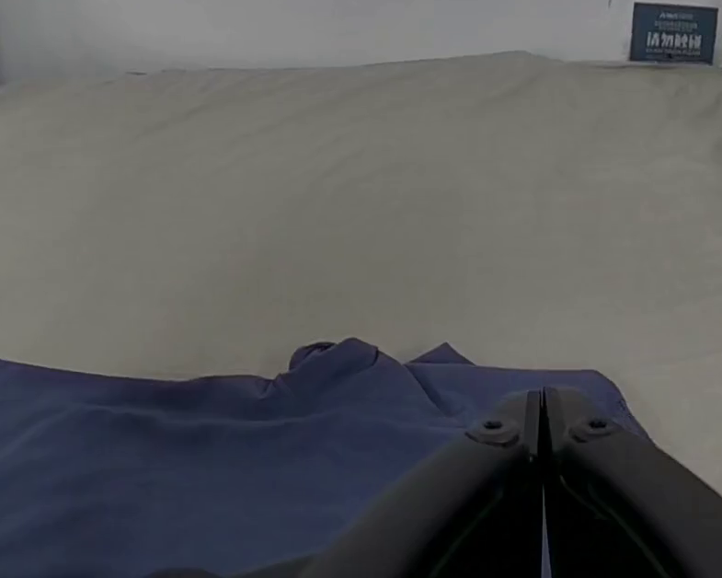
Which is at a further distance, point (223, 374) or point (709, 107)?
point (709, 107)

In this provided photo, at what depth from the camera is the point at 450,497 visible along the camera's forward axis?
0.076 m

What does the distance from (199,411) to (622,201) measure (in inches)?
16.45

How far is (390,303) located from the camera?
1.378 feet

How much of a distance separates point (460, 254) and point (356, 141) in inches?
10.87

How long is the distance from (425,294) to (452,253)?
55mm

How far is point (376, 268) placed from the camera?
45.5 centimetres

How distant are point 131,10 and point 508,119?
988 mm

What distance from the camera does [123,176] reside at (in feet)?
2.192

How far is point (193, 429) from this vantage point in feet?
1.155

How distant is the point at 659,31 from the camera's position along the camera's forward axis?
2.589 ft

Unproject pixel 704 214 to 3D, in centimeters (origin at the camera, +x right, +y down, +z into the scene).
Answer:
(32.0, -6.0, 41.3)

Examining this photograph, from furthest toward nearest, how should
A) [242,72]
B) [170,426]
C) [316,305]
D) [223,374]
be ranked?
[242,72] > [316,305] > [223,374] > [170,426]

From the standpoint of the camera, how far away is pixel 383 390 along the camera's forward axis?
12.77 inches

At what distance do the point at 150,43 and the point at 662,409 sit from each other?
127.8cm

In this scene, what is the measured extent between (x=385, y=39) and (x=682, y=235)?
770mm

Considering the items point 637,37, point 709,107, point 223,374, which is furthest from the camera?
point 637,37

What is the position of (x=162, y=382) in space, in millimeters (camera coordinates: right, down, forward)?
(-149, 72, 381)

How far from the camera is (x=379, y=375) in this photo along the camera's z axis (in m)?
0.330

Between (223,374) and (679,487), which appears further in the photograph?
(223,374)

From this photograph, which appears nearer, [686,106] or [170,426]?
[170,426]

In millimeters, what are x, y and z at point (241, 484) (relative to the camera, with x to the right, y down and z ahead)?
(-80, 121, 319)

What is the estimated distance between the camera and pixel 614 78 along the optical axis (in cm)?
72.5
